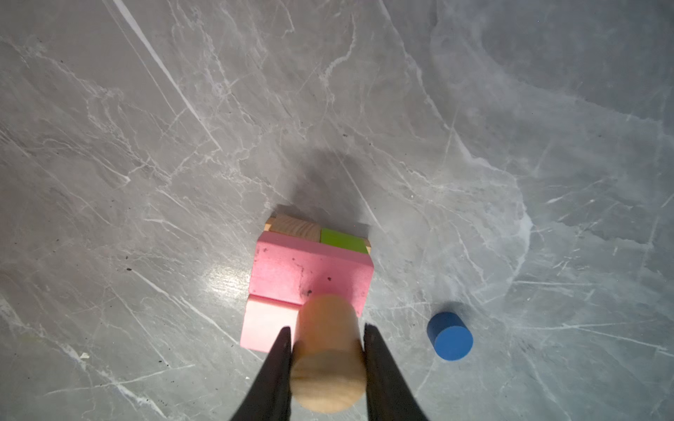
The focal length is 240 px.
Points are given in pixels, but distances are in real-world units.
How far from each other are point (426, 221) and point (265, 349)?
133 millimetres

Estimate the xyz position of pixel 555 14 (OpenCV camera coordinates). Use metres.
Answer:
(0.143, -0.112, 0.149)

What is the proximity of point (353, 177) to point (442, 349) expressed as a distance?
142 millimetres

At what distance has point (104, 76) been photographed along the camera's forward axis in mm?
154

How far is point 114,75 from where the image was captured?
0.504 feet

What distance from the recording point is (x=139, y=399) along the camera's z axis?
209 mm

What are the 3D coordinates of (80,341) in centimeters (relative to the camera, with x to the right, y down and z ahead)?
(-20.7, 10.7, 19.6)

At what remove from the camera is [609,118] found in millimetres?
162

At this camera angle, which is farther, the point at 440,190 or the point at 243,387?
the point at 243,387

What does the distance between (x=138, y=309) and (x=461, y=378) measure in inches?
10.91

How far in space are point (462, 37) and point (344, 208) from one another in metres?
0.129

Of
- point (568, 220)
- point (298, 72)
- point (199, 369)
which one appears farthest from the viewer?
point (199, 369)

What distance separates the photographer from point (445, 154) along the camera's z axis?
0.545ft

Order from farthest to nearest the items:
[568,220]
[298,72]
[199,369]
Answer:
[199,369] > [568,220] > [298,72]

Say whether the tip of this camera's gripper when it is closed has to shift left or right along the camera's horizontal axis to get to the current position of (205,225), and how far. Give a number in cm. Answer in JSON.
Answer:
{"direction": "left", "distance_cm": 9.1}

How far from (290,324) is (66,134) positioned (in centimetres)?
19.3

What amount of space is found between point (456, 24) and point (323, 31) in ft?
0.276

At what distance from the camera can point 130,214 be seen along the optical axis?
17.3 cm

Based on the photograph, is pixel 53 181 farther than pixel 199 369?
No

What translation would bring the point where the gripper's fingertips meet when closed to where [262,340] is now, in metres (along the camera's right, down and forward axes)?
(-0.035, 0.018, 0.033)

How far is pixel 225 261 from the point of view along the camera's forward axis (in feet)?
0.596

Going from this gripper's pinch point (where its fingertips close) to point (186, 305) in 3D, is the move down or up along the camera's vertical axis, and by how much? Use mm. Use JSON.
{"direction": "down", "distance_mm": 25}

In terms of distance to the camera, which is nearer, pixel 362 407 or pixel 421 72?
pixel 421 72

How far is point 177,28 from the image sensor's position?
148 millimetres

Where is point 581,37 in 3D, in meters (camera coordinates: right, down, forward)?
(0.162, -0.100, 0.152)

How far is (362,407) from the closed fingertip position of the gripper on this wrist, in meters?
0.172

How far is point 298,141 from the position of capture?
0.163 m
